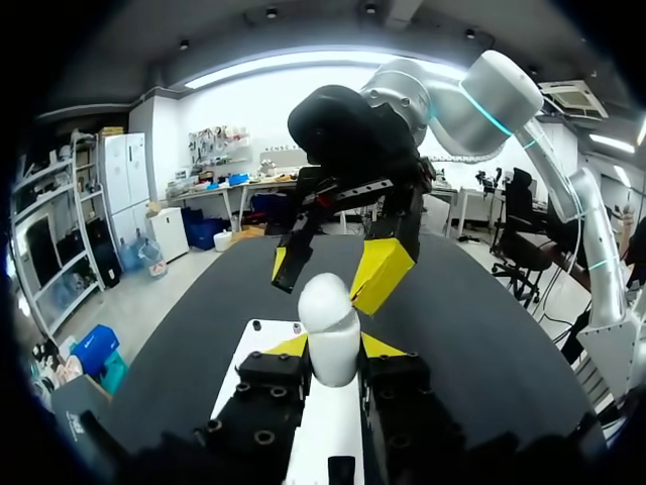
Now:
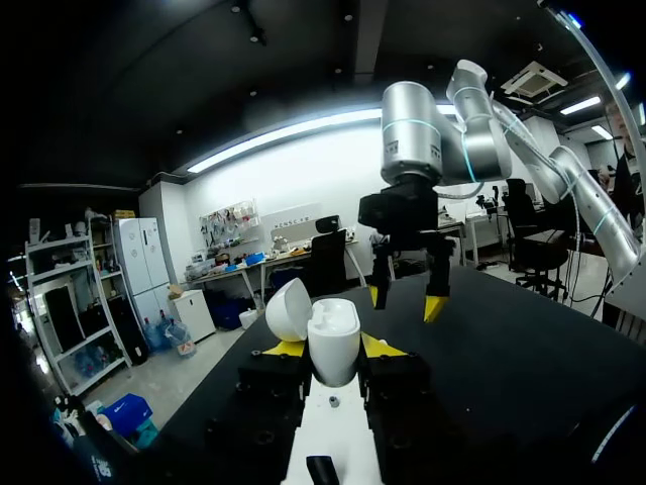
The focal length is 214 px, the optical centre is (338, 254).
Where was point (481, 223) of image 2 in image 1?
[475, 198]
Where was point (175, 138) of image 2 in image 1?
[177, 53]
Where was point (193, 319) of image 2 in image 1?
[167, 238]
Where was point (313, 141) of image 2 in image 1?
[324, 72]
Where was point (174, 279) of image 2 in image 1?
[154, 195]
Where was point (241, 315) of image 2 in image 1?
[216, 236]
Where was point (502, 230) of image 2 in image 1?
[493, 211]
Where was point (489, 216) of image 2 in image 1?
[484, 194]
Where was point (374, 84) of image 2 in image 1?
[407, 33]
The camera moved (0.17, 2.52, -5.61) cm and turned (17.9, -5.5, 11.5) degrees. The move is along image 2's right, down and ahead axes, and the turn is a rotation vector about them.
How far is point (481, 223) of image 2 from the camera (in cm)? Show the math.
In image 1: (475, 198)
Lens distortion: too large to triangulate
Depth ≈ 301.6 cm
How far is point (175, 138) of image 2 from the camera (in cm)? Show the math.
In image 1: (177, 53)
Lens distortion: too large to triangulate
Depth ≈ 246.4 cm
